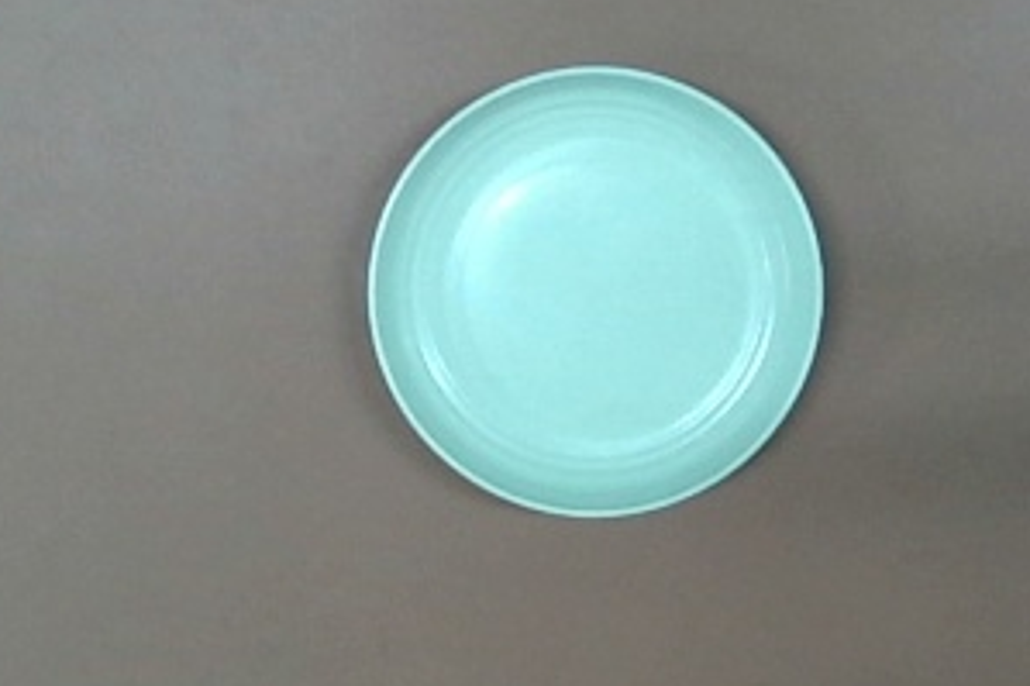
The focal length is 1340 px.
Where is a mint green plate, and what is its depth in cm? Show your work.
Location: (597, 291)
Opposite edges: (366, 291), (825, 291)
Apparent size = 825 − 366 = 459 px
Actual size ≈ 20.2 cm
Depth = focal length × actual size ÷ apparent size = 1340 × 20.2 ÷ 459 = 59.0 cm
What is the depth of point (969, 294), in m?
0.61
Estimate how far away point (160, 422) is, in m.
0.63
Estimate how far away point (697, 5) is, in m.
0.60
